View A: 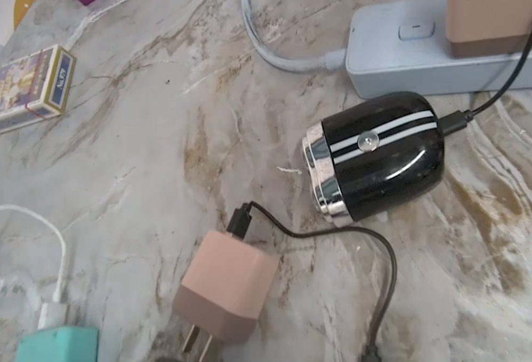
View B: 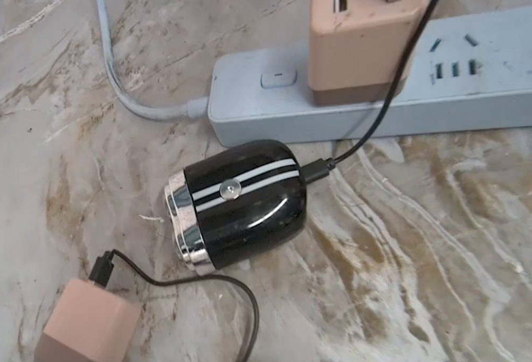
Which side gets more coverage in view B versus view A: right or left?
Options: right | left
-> right
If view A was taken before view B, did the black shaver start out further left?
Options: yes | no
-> no
